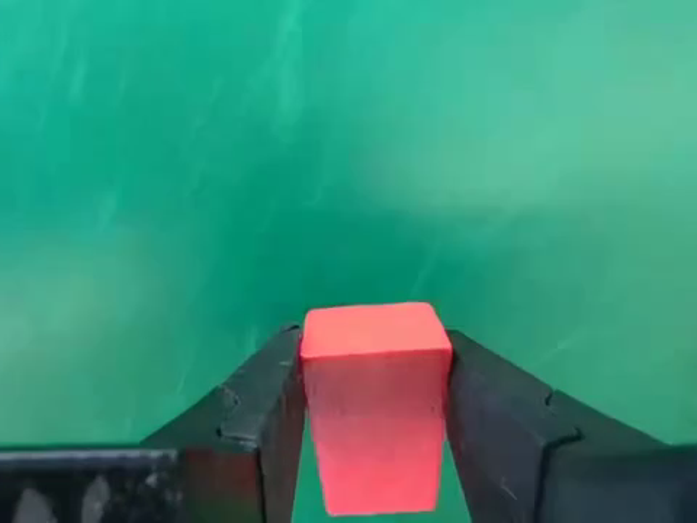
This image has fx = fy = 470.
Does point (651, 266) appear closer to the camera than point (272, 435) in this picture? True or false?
false
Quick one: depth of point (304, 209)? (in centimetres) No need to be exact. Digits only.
13
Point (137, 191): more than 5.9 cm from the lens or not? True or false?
true
